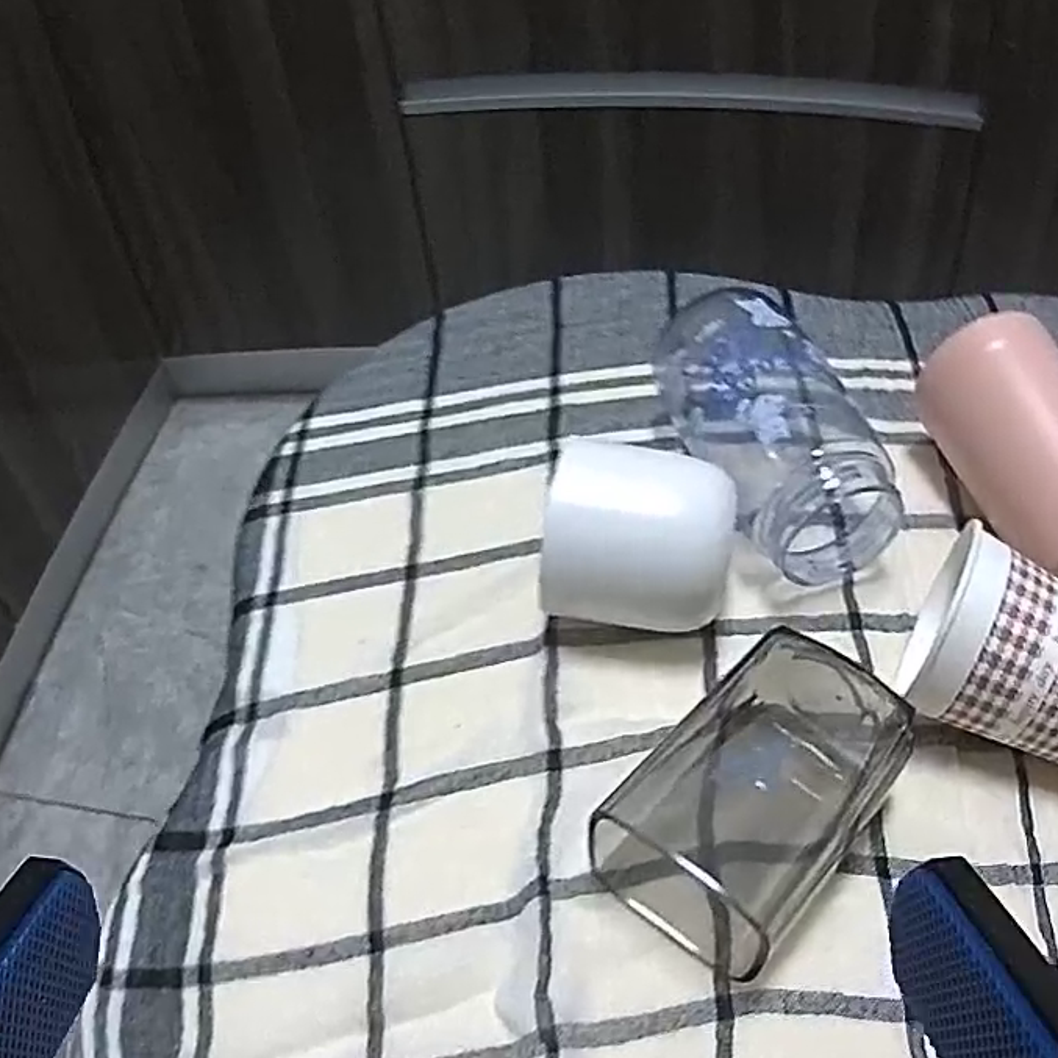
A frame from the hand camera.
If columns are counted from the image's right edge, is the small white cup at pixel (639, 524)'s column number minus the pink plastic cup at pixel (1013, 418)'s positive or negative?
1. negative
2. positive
2. positive
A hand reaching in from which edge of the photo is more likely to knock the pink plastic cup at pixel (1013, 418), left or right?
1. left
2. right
2. right
